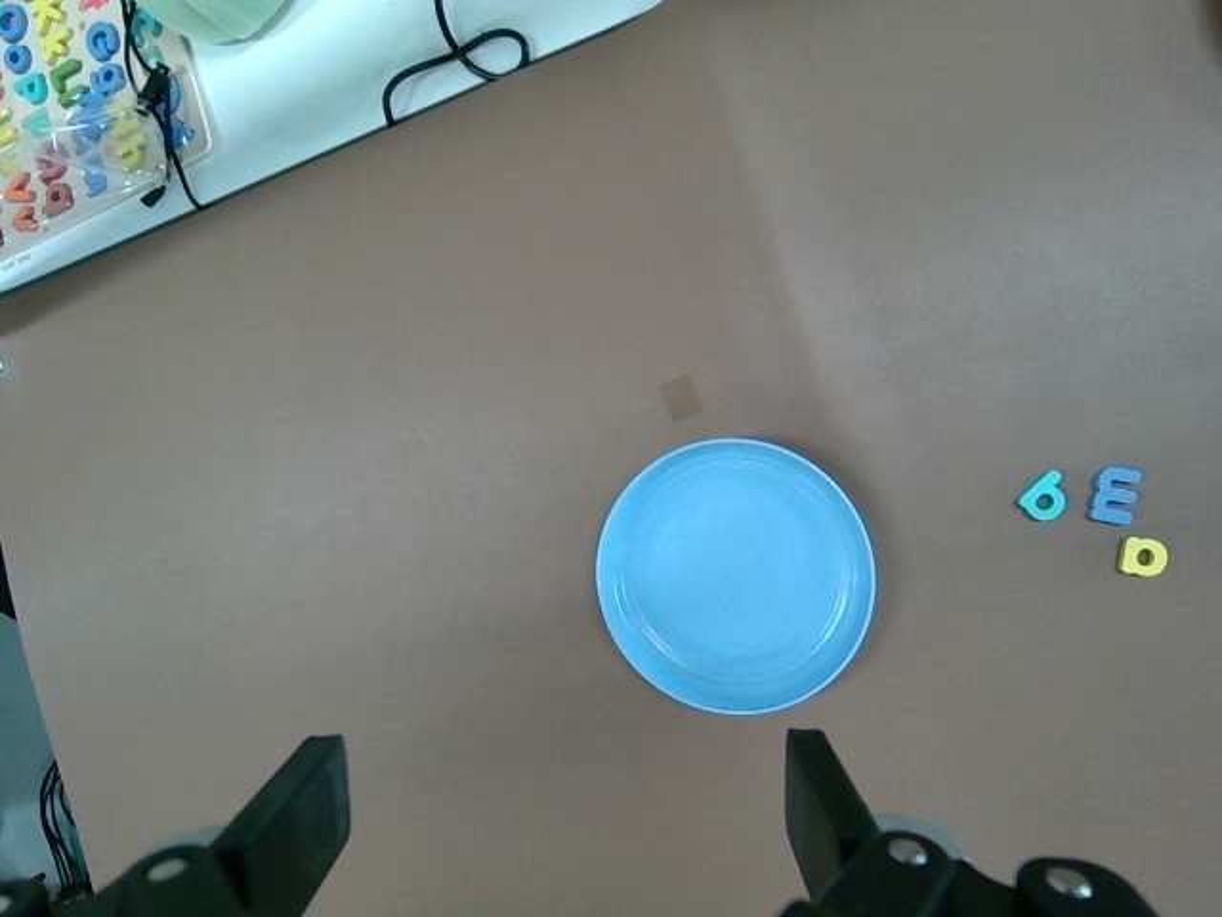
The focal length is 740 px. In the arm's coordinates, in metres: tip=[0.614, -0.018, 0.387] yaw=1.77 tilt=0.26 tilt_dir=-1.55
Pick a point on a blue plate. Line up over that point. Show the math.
Blue plate: at (736, 558)
Going straight down, the gripper lands at: (738, 526)
Error right in the picture ≈ -0.002 m
Error up in the picture ≈ -0.024 m
Picture right, in the arm's axes = (cos(yaw), sin(yaw)) = (cos(1.77), sin(1.77)) = (-0.198, 0.980)
Picture up, in the arm's axes = (-sin(yaw), cos(yaw)) = (-0.980, -0.198)
Move = error right × picture right + error up × picture up = -0.002 × (-0.198, 0.980) + (-0.024) × (-0.980, -0.198) = (0.024, 0.003) m
Target = tip + move = (0.614, -0.018) + (0.024, 0.003) = (0.638, -0.015) m
Length of the move = √(0.024² + 0.003²) = 0.024 m
Lined up to begin with (within 0.02 m)? 0.024 ≥ 0.02, so no
